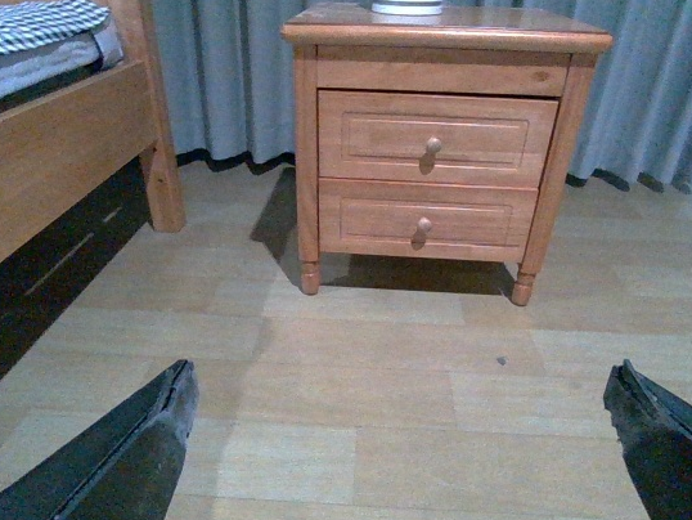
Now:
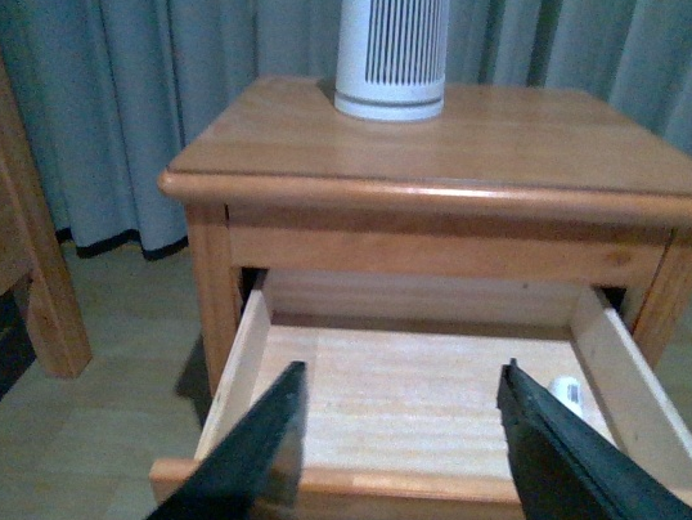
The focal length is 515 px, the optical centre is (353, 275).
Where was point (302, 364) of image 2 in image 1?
on the gripper
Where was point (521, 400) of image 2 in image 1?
on the gripper
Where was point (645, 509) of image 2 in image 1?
on the gripper
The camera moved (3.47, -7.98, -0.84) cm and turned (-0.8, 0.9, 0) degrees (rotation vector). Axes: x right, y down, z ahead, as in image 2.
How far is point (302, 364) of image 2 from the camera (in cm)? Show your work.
Same point in image 1: it moves with the camera, so can't triangulate
Estimated depth ≈ 9.9 cm
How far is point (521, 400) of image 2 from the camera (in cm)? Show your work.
Same point in image 1: it moves with the camera, so can't triangulate
Estimated depth ≈ 8.9 cm
